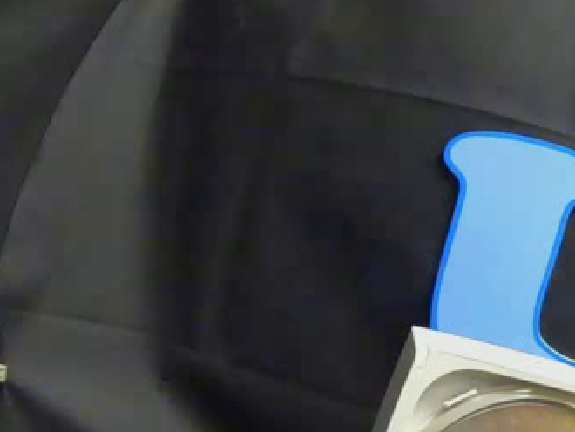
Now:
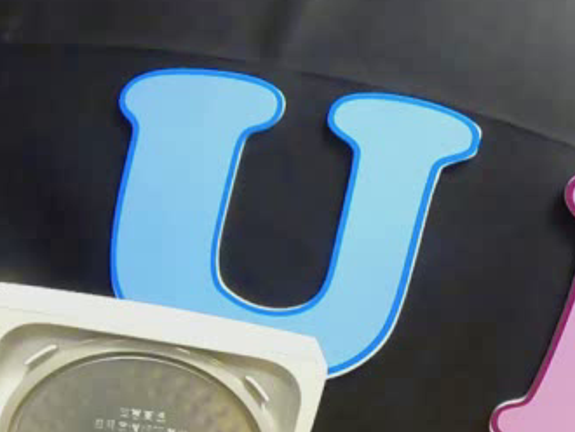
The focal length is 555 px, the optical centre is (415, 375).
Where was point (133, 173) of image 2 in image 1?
[460, 227]
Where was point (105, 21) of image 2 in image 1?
[412, 70]
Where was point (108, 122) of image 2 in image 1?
[432, 175]
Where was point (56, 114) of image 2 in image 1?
[359, 156]
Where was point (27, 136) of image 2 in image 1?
[331, 175]
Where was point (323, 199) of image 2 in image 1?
out of view
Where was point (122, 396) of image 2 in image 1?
out of view
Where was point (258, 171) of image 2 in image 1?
out of view
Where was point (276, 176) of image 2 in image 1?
out of view
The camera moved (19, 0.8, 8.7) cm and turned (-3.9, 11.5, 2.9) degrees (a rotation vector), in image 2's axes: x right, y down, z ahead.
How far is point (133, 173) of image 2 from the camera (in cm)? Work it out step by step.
Match in image 1: (460, 227)
Lens distortion: too large to triangulate
Depth by eye ≈ 44.0 cm
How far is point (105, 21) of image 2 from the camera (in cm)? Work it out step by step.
Match in image 1: (412, 70)
Lens distortion: too large to triangulate
Depth by eye ≈ 38.8 cm
